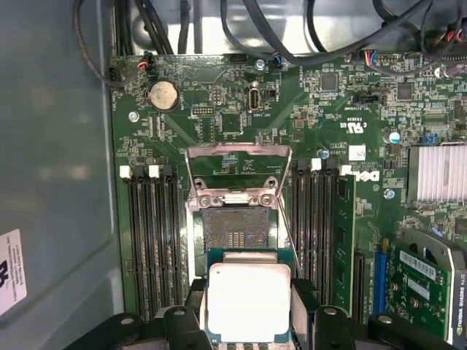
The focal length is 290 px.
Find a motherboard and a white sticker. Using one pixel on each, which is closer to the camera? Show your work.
Motherboard: pixel (333, 160), depth ≈ 20.6 cm
White sticker: pixel (13, 292), depth ≈ 11.6 cm
Depths: 11.6 < 20.6
Closer to the camera: white sticker
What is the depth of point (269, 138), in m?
0.220
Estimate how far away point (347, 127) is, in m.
0.221
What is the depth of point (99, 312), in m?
0.200
